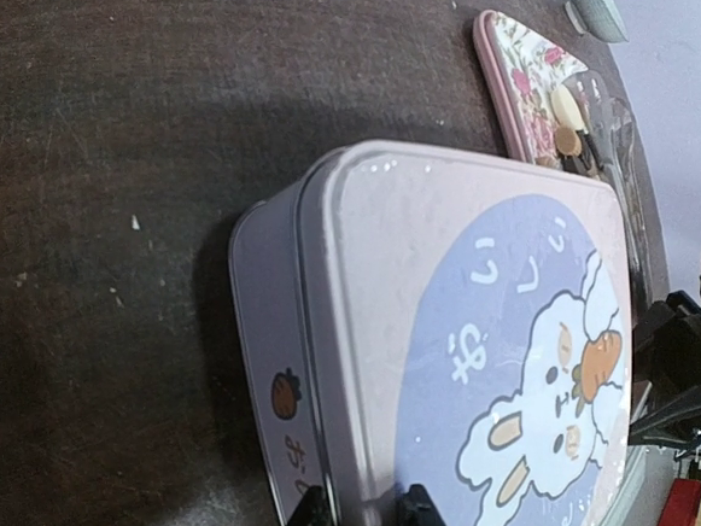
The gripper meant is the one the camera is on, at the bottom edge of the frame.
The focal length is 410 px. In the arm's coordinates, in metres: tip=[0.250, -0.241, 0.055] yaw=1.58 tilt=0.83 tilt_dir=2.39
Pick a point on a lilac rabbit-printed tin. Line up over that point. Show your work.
Lilac rabbit-printed tin: pixel (431, 296)
Where the gripper would land: (365, 503)
Gap right in the image ≈ 0.013 m
Gap up in the image ≈ 0.053 m
Image right, in the arm's axes = (cos(yaw), sin(yaw)) = (cos(1.58), sin(1.58)) = (-0.009, 1.000)
Image up, in the arm's axes = (-sin(yaw), cos(yaw)) = (-1.000, -0.009)
Move = gap right × image right + gap up × image up = 0.013 × (-0.009, 1.000) + 0.053 × (-1.000, -0.009) = (-0.053, 0.013) m
New position = tip + move = (0.250, -0.241) + (-0.053, 0.013) = (0.197, -0.228) m
Distance to move = √((-0.053)² + 0.013²) = 0.055 m
Lined up before the move (within 0.02 m)? 0.055 ≥ 0.02, so no
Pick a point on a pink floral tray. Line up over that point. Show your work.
Pink floral tray: pixel (523, 64)
Where the gripper would land: (365, 503)
Gap right in the image ≈ 0.175 m
Gap up in the image ≈ 0.248 m
Image right, in the arm's axes = (cos(yaw), sin(yaw)) = (cos(1.58), sin(1.58)) = (-0.009, 1.000)
Image up, in the arm's axes = (-sin(yaw), cos(yaw)) = (-1.000, -0.009)
Move = gap right × image right + gap up × image up = 0.175 × (-0.009, 1.000) + 0.248 × (-1.000, -0.009) = (-0.250, 0.173) m
New position = tip + move = (0.250, -0.241) + (-0.250, 0.173) = (0.000, -0.068) m
Distance to move = √((-0.250)² + 0.173²) = 0.304 m
Lined up before the move (within 0.02 m)? 0.304 ≥ 0.02, so no
